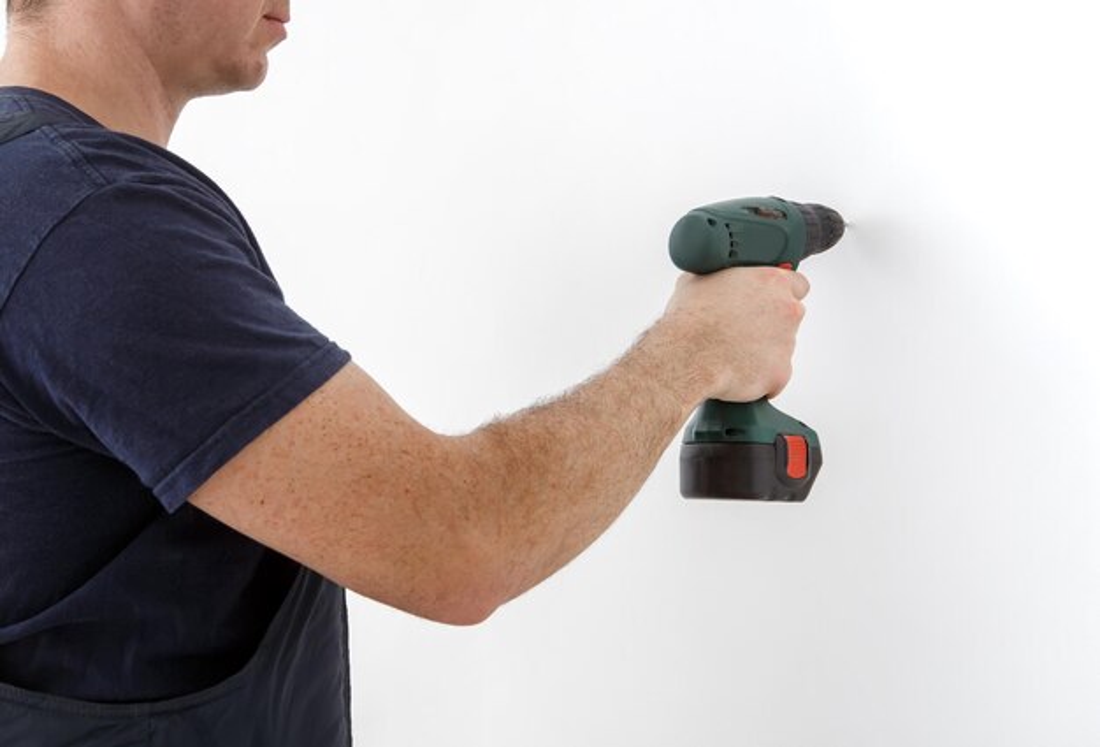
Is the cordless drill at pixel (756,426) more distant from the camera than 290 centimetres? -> No
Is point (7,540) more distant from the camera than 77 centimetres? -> Yes
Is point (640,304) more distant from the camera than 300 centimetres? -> No
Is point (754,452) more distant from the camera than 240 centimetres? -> No
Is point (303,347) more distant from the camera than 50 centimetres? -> Yes
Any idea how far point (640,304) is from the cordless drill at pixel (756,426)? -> About 29.3 centimetres
